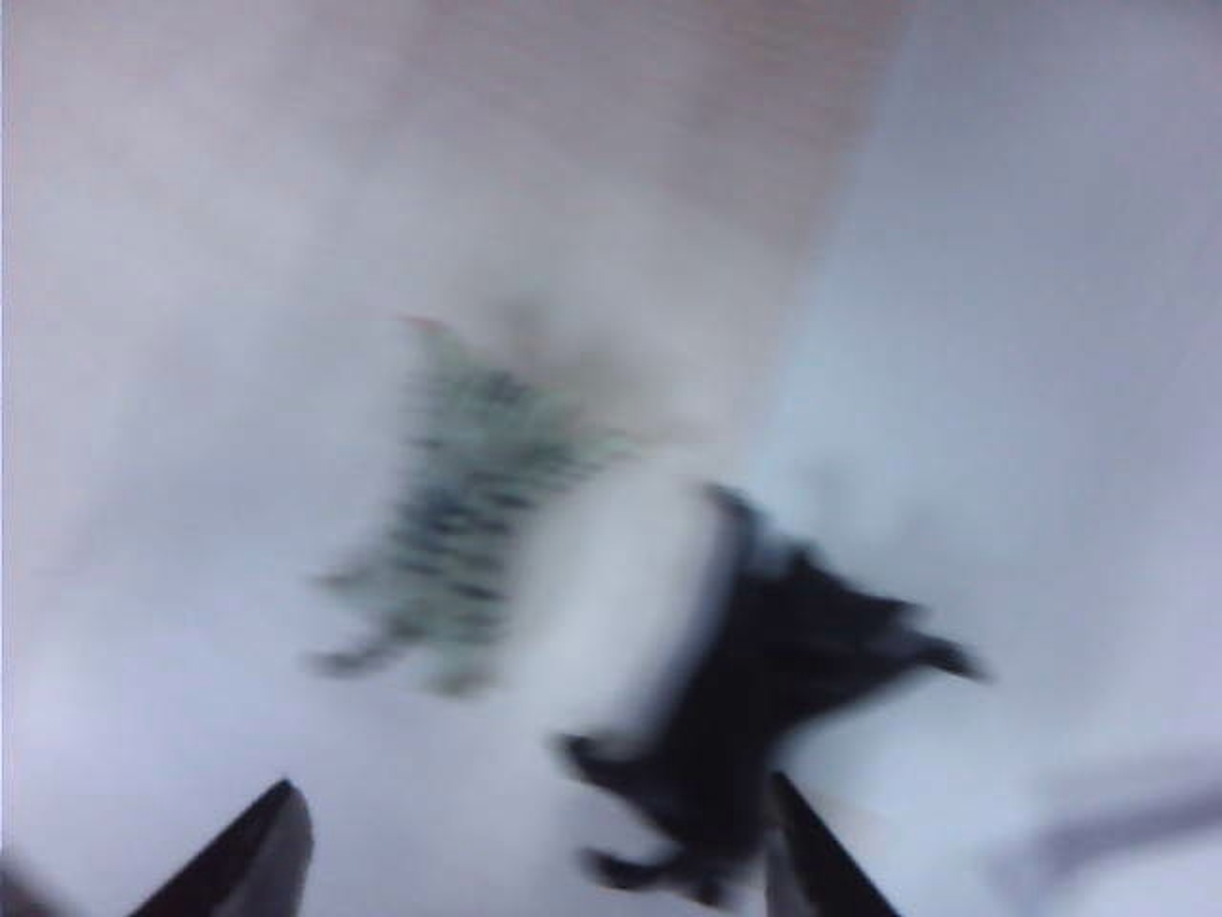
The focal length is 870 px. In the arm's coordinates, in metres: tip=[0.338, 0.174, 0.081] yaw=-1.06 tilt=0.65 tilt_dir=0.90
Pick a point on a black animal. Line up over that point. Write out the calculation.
Black animal: at (764, 698)
Spot straight below the gripper: (648, 699)
Error right in the picture ~ 0.018 m
Error up in the picture ~ 0.002 m
Picture right, in the arm's axes = (cos(yaw), sin(yaw)) = (cos(-1.06), sin(-1.06)) = (0.489, -0.872)
Picture up, in the arm's axes = (-sin(yaw), cos(yaw)) = (0.872, 0.489)
Move = error right * picture right + error up * picture up = 0.018 * (0.489, -0.872) + 0.002 * (0.872, 0.489) = (0.011, -0.015) m
Target = tip + move = (0.338, 0.174) + (0.011, -0.015) = (0.349, 0.159) m
Length of the move = sqrt(0.011**2 + (-0.015)**2) = 0.019 m
Lined up before moving (within 0.02 m)? 0.019 < 0.02, so yes
